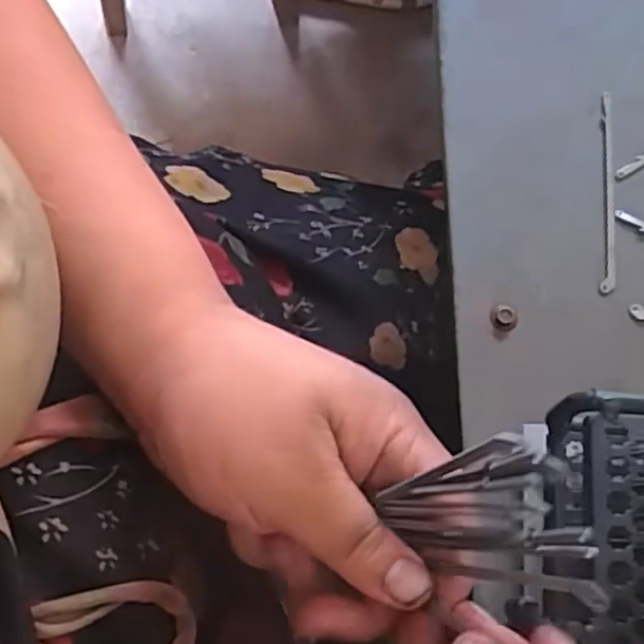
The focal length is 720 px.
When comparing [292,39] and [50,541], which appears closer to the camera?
[50,541]

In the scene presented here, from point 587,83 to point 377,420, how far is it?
10.50 inches

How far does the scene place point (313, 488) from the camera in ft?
0.669

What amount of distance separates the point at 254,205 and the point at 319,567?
26.6 cm

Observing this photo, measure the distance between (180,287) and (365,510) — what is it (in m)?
0.090

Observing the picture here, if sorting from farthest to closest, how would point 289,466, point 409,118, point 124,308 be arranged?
point 409,118 > point 124,308 > point 289,466

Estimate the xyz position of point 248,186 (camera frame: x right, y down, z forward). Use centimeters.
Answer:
(-4.6, -8.4, 46.4)

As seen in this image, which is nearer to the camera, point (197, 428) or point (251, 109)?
point (197, 428)

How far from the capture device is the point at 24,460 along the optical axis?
0.221 m

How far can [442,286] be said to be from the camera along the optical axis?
444 millimetres

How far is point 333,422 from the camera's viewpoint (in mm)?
208

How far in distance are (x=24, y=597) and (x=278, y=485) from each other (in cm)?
8.0

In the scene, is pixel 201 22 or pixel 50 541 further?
pixel 201 22

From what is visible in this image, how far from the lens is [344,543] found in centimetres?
20.6

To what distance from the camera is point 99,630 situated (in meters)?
0.217

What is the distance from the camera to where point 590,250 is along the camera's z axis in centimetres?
36.4

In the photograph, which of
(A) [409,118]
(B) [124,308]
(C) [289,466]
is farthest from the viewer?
(A) [409,118]

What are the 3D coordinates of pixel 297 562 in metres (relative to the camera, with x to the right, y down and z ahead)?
(-0.008, 0.080, 0.230)

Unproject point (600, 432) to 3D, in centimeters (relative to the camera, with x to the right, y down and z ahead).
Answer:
(10.0, 4.0, 25.2)

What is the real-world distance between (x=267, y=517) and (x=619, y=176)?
0.906ft

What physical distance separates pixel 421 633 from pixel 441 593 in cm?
1.5

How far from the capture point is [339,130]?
0.999 metres

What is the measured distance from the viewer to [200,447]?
0.691ft
